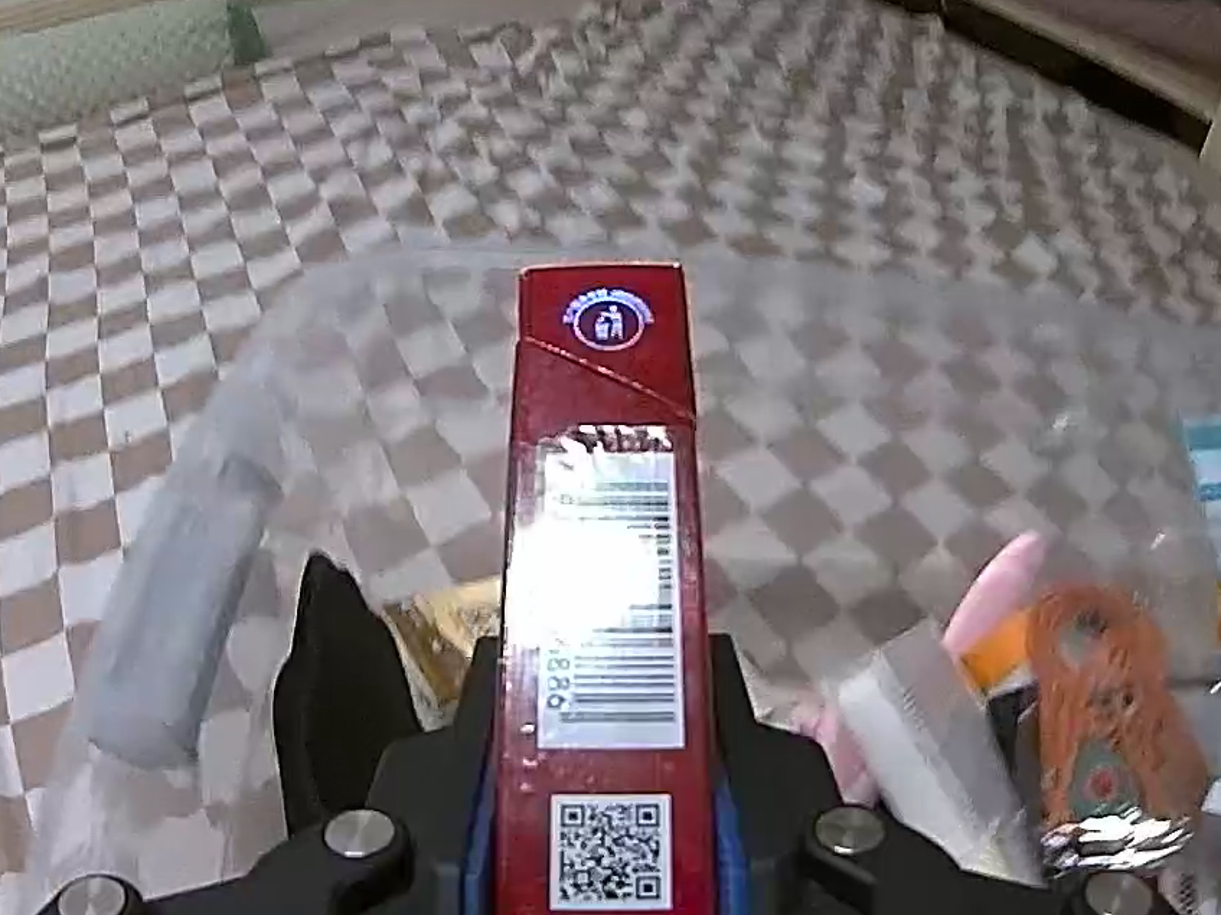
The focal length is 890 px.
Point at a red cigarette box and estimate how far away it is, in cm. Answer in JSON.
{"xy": [607, 826], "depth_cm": 8.3}
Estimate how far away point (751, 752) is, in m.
0.09
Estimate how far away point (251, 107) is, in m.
0.78
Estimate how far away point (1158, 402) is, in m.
0.30
